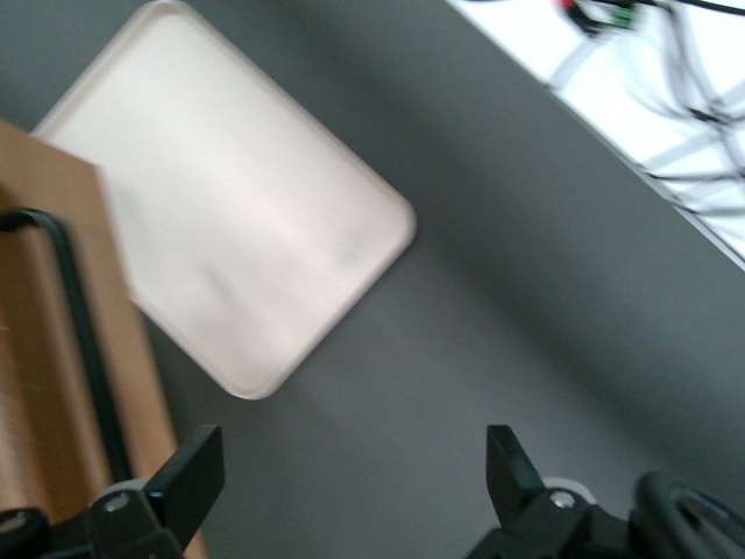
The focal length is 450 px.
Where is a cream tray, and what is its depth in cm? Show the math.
Position in the image: (233, 221)
Edges: (78, 78), (341, 319)
Apparent size = sqrt((341 - 78)^2 + (319 - 78)^2) = 357 px
Real size ≈ 39.7 cm
Distance = focal length * real size / apparent size = 450 * 39.7 / 357 = 50.0 cm
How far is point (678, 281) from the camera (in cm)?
45.8
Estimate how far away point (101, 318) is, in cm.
28.3
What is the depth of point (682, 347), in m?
0.456
